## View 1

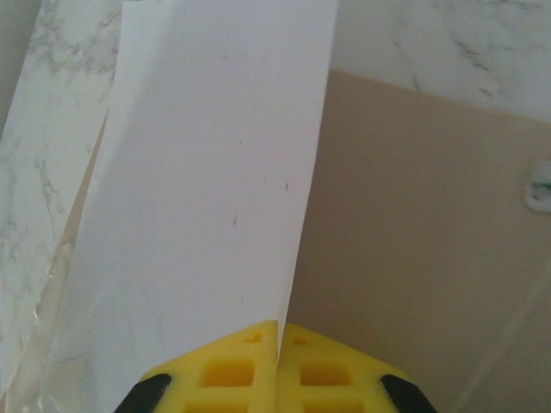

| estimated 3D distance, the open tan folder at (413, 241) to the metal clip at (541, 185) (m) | 0.030 |
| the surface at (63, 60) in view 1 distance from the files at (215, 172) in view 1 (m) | 0.244 |
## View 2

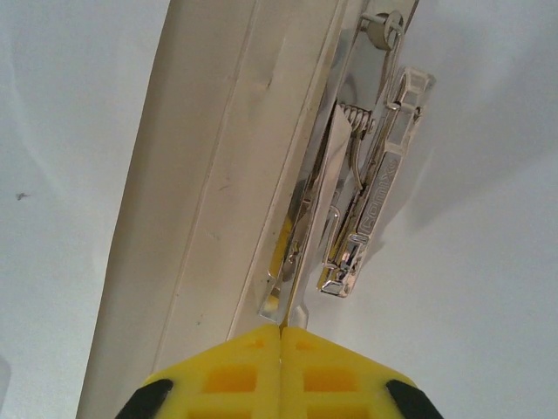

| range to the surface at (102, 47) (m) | 0.087 |
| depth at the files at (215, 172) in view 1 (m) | 0.148 |
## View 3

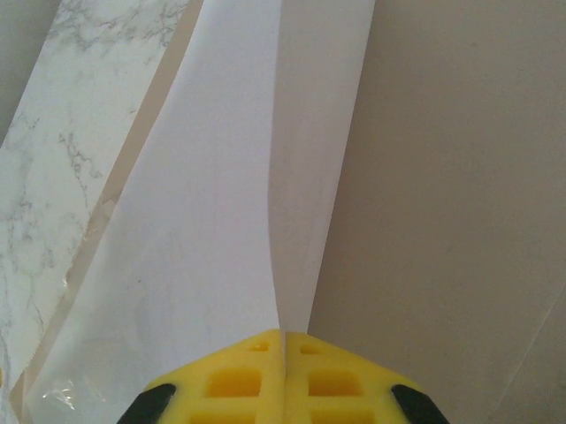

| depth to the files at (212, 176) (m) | 0.175 |
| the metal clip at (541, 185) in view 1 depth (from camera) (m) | 0.074 |
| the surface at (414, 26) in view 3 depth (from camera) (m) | 0.128 |
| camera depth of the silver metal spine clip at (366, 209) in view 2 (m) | 0.101 |
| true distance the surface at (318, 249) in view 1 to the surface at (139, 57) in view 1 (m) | 0.173 |
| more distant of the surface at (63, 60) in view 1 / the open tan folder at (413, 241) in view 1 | surface at (63, 60) in view 1 |
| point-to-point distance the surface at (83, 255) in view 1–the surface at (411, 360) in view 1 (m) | 0.205 |
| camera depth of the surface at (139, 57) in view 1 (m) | 0.205 |
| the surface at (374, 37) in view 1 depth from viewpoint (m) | 0.106 |
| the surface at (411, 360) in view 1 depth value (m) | 0.086 |
